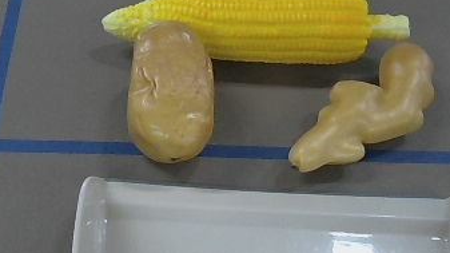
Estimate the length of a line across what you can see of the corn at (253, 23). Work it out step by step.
Actual size ≈ 21.1 cm
Opposite edges: (103, 20), (409, 27)
Apparent size = √((409 − 103)² + (27 − 20)²) = 306 px
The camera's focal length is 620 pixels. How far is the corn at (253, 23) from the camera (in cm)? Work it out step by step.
Distance = focal length × actual size ÷ apparent size = 620 × 21.1 ÷ 306 = 42.8 cm
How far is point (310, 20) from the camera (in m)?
0.411
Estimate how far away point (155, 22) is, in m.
0.416
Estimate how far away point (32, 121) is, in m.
0.413
